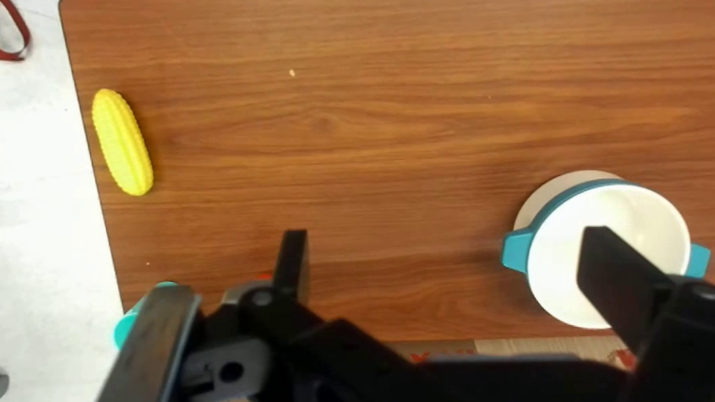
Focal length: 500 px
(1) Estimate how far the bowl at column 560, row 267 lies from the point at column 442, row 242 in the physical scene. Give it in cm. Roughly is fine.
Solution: 11
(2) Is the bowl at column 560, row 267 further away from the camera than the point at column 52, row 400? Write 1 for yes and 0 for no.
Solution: 0
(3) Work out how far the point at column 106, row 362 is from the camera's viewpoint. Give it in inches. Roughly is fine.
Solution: 54
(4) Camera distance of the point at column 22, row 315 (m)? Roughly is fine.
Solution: 1.30
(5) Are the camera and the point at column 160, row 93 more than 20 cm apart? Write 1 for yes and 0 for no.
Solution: 1
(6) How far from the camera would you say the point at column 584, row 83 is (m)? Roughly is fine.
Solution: 0.42
